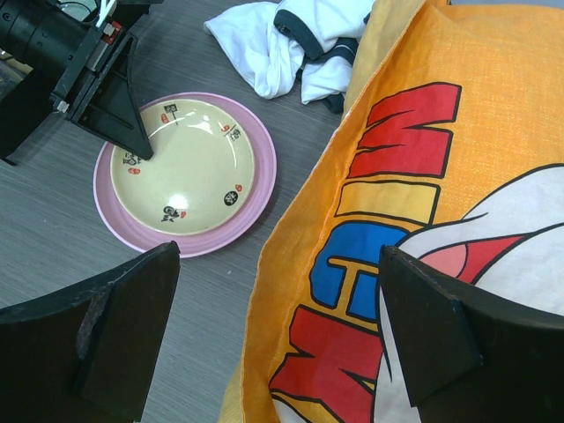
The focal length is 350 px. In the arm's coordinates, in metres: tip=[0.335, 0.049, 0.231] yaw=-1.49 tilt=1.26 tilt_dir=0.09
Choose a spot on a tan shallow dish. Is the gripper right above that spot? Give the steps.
Tan shallow dish: pixel (195, 184)
Where the gripper would land: (280, 286)
Gap right in the image ~ -0.100 m
Gap up in the image ~ 0.135 m
Image right, in the arm's axes = (cos(yaw), sin(yaw)) = (cos(-1.49), sin(-1.49)) = (0.081, -0.997)
Image up, in the arm's axes = (-sin(yaw), cos(yaw)) = (0.997, 0.081)
Move = gap right * image right + gap up * image up = -0.100 * (0.081, -0.997) + 0.135 * (0.997, 0.081) = (0.126, 0.111) m
New position = tip + move = (0.335, 0.049) + (0.126, 0.111) = (0.461, 0.160) m
Length of the move = sqrt(0.126**2 + 0.111**2) = 0.168 m
Lined up (within 0.02 m)? 0.168 >= 0.02, so no
